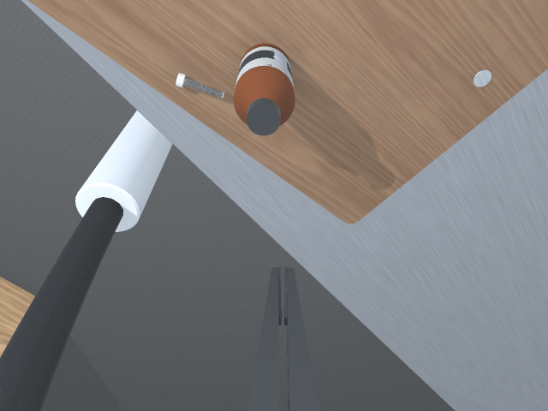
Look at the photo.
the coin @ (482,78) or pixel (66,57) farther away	Pixel (66,57).
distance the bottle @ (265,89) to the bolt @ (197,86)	13.7 cm.
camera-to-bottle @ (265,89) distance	33.4 cm.
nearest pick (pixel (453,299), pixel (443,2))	Pixel (443,2).
